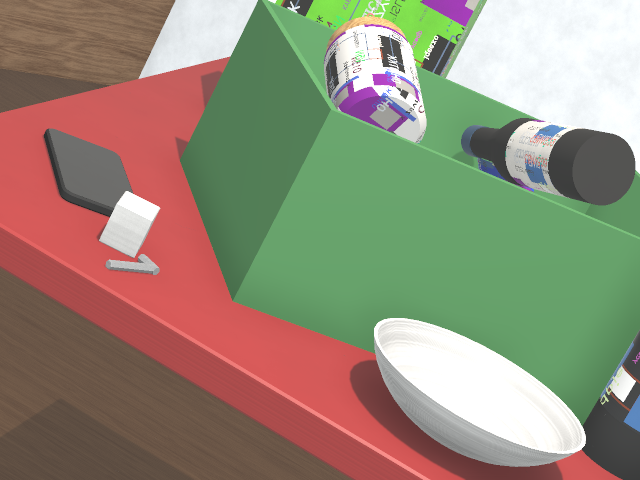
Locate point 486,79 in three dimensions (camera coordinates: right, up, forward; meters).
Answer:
(0.418, 0.403, 4.434)

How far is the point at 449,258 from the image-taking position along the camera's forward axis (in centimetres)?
138.9

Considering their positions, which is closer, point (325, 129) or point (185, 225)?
point (325, 129)

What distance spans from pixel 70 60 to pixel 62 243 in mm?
3619

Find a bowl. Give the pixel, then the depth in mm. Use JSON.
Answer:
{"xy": [473, 396], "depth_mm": 1394}

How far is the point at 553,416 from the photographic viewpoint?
4.507 ft

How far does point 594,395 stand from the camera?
1.470 metres

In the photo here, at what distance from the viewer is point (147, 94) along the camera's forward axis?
178.3cm

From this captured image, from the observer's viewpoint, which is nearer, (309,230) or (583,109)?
(309,230)

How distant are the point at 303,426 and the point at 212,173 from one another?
34.7 centimetres

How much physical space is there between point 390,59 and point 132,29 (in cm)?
360.1

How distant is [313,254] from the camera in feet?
4.470

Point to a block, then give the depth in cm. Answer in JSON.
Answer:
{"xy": [129, 224], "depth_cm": 133.9}

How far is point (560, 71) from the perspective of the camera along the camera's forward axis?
431.5 centimetres

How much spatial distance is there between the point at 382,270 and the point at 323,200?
79 millimetres

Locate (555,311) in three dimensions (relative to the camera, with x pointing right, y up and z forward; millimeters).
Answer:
(190, -58, 1429)

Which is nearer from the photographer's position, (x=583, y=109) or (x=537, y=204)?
(x=537, y=204)

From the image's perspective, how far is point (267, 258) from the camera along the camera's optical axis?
1.356 m

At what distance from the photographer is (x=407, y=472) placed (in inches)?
48.53
